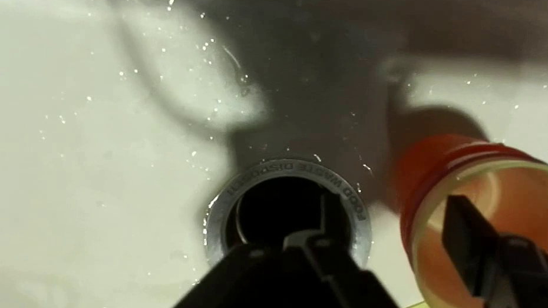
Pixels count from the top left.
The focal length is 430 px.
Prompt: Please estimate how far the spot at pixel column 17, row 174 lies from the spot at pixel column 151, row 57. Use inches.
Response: 4 in

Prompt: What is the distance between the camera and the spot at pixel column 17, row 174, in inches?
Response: 11 in

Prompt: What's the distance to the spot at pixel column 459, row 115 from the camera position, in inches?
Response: 11 in

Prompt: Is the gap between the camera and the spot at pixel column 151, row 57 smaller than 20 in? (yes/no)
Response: yes

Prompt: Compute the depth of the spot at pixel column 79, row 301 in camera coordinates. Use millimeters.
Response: 302 mm

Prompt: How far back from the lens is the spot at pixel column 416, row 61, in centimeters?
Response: 26 cm

